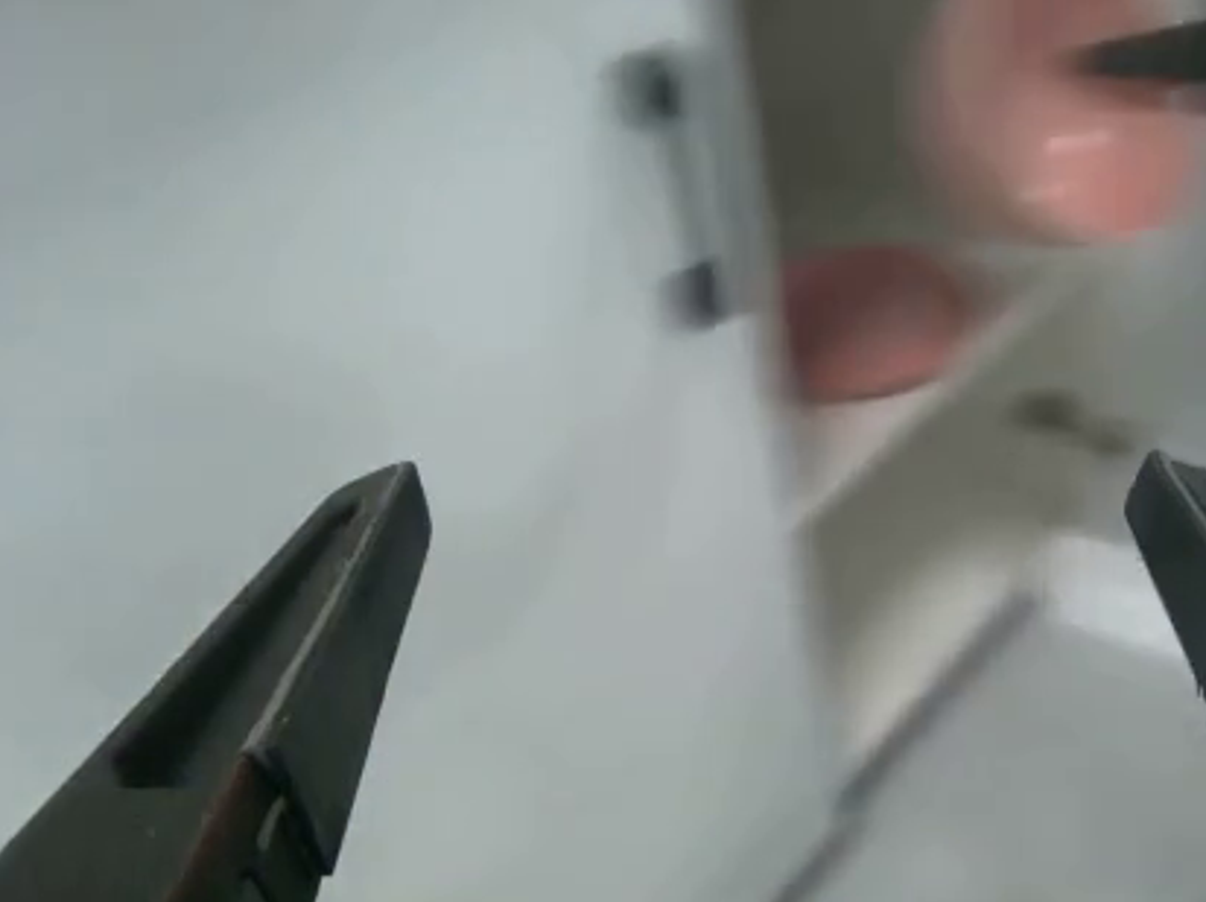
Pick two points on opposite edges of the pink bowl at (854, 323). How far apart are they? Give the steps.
True size ≈ 11.5 cm
Opposite edges: (790, 332), (969, 307)
Apparent size = sqrt((969 - 790)^2 + (332 - 307)^2) = 181 px
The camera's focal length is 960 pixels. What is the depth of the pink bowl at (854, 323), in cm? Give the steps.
Depth = focal length * true size / apparent size = 960 * 11.5 / 181 = 61.0 cm
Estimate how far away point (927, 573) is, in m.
0.845
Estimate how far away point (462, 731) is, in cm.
37.9
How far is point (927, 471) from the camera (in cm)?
92.9
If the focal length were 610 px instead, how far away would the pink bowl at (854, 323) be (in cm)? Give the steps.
Depth = focal length * true size / apparent size = 610 * 11.5 / 181 = 38.8 cm
